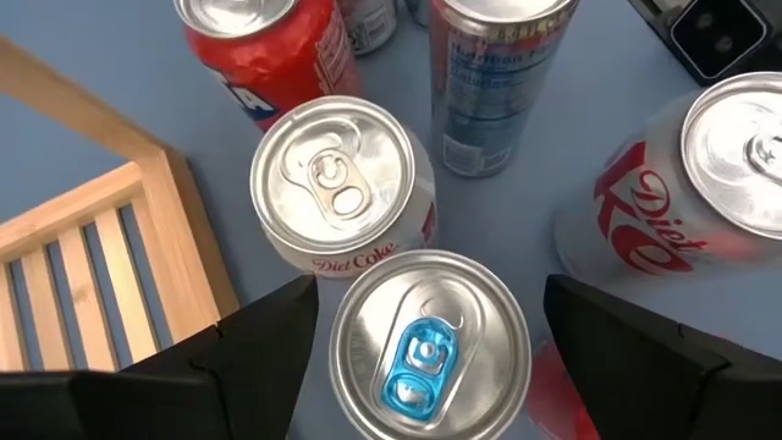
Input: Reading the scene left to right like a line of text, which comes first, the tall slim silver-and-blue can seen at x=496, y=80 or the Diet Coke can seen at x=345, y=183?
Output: the Diet Coke can
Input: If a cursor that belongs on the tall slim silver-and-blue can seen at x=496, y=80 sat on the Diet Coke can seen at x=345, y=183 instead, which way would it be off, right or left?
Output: left
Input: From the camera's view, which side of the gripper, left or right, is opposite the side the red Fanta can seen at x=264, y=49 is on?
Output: right
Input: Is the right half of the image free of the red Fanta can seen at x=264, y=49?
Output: yes
